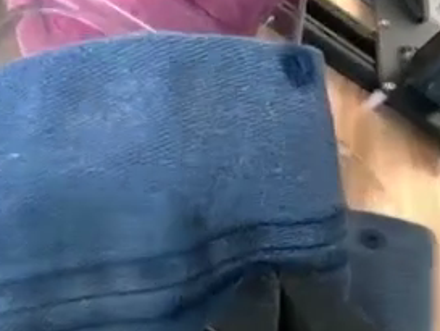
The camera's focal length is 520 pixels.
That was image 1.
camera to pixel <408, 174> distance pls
46.8 centimeters
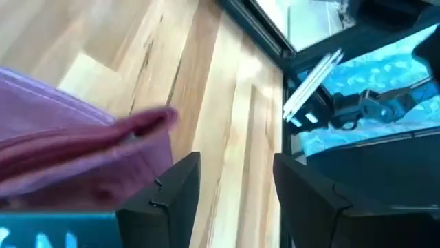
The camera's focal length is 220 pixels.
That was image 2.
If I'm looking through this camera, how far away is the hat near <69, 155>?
15.4 centimeters
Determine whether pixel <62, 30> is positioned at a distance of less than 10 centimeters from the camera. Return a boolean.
false
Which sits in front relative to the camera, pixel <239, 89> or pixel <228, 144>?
pixel <228, 144>
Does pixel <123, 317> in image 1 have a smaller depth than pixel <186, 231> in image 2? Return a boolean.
false
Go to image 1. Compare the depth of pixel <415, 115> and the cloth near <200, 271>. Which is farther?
pixel <415, 115>
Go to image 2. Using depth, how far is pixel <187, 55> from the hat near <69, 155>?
17.3 centimeters
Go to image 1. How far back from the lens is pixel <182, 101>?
11.7 centimeters
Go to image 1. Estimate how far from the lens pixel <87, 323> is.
10.4 centimeters
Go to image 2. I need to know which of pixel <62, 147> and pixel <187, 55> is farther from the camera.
pixel <187, 55>
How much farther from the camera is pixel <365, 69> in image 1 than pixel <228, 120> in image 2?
20.1 centimeters
